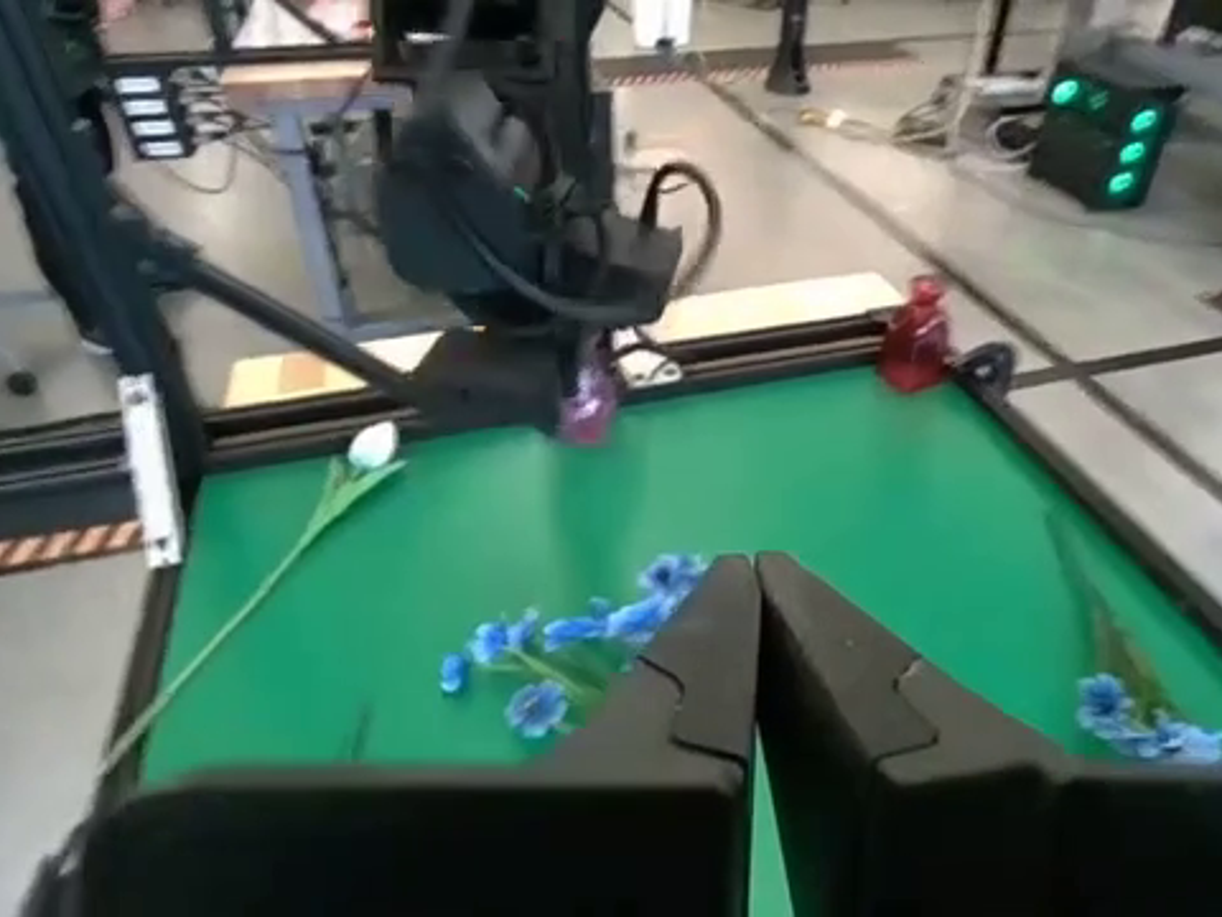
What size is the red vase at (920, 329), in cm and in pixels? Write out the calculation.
Real size: about 11.5 cm
Opposite edges: (909, 394), (929, 278)
Size in pixels = sqrt((929 - 909)^2 + (394 - 278)^2) = 118 px
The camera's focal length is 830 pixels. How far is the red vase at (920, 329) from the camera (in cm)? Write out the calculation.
Depth = focal length * real size / size in pixels = 830 * 11.5 / 118 = 80.9 cm
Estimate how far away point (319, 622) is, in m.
0.600
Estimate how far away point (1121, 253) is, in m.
2.993
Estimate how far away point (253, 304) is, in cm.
64.9
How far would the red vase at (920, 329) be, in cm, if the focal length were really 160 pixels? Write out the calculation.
Depth = focal length * real size / size in pixels = 160 * 11.5 / 118 = 15.6 cm
